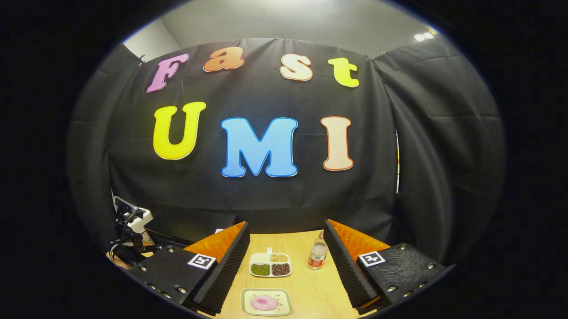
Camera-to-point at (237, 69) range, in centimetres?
59 cm
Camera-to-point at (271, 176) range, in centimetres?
65 cm
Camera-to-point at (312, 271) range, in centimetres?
37 cm
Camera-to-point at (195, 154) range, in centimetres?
59 cm
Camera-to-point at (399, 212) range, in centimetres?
62 cm
